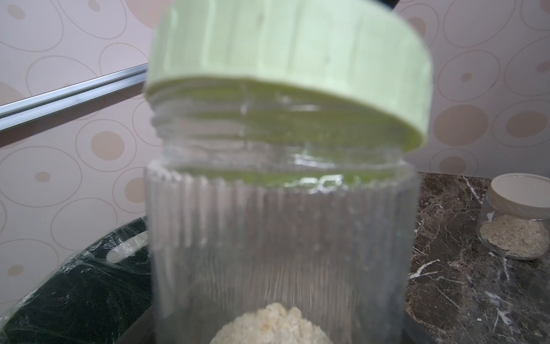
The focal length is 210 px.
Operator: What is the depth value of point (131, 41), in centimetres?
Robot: Approximately 45.6 centimetres
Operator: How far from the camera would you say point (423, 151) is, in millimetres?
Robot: Approximately 608 millimetres
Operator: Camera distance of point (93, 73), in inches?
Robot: Approximately 16.3 inches
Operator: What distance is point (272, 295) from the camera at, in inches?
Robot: Approximately 2.9 inches
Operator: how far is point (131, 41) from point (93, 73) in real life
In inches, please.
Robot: Approximately 4.2 inches
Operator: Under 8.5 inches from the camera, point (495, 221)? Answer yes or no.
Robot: No
